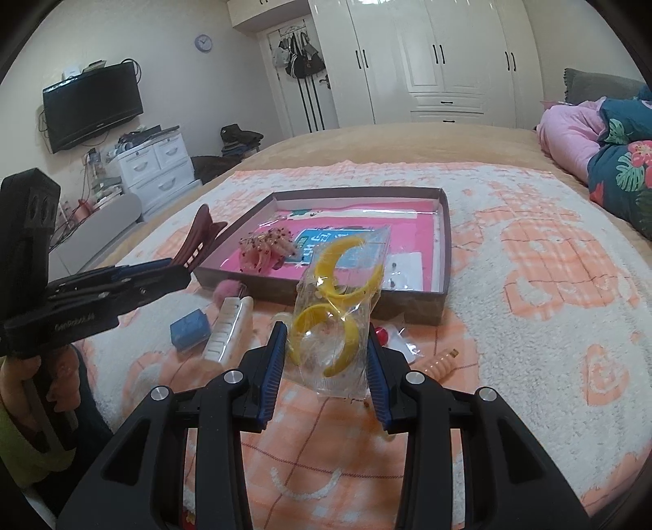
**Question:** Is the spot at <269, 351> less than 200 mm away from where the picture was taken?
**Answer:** yes

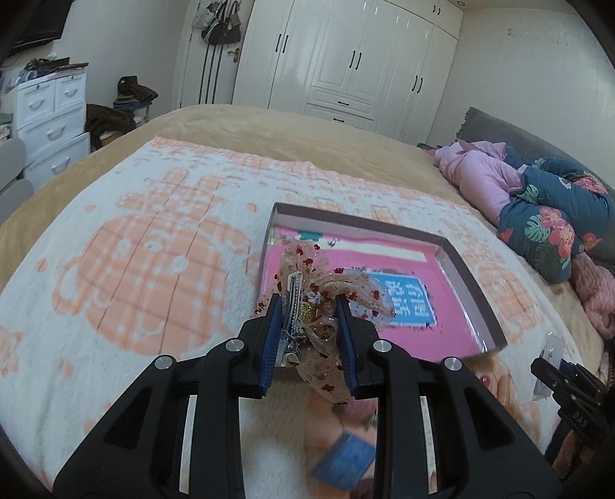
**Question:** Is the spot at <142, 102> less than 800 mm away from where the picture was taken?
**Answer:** no

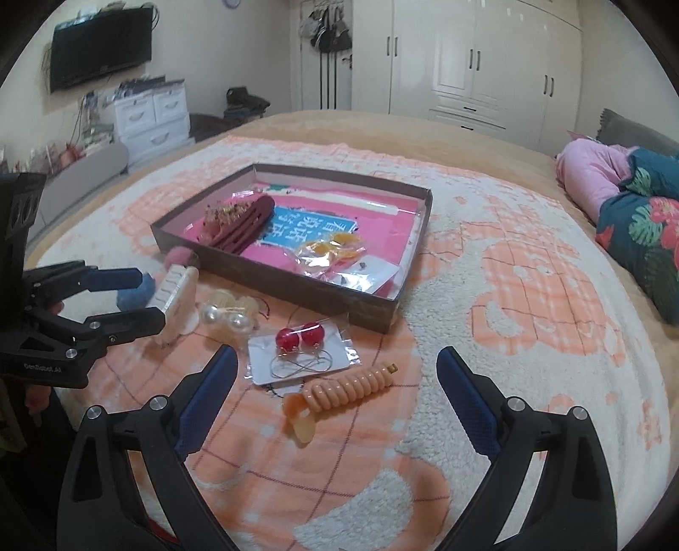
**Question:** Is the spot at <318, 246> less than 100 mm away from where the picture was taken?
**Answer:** no

